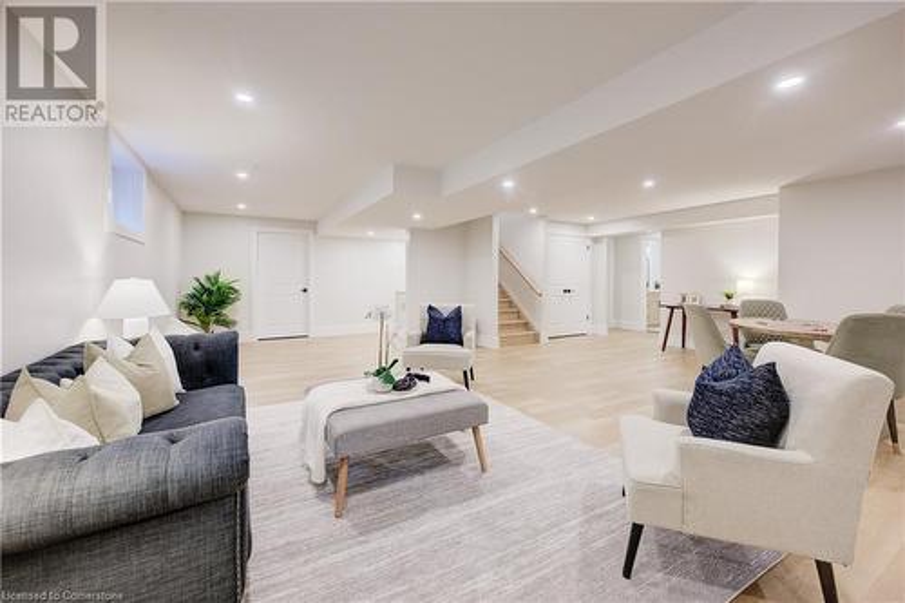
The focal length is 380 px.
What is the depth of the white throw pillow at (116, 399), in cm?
157.2
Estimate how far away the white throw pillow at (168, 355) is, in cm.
224.0
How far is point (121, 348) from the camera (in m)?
2.09
